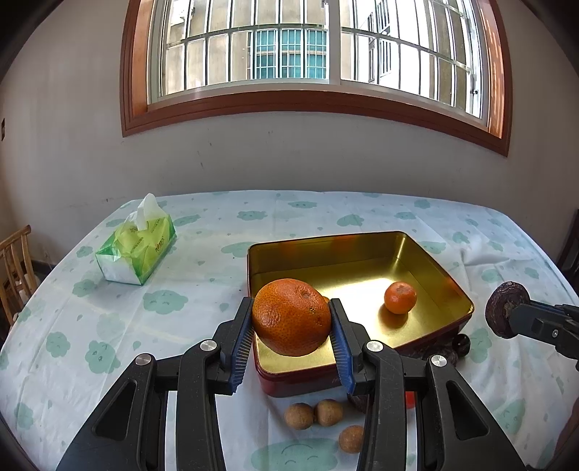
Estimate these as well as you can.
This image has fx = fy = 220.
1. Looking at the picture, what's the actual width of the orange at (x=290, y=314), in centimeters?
I'd estimate 4.0 cm.
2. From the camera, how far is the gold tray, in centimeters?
That's 31.9 cm.
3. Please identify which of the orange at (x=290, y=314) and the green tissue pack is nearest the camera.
The orange, by the look of it.
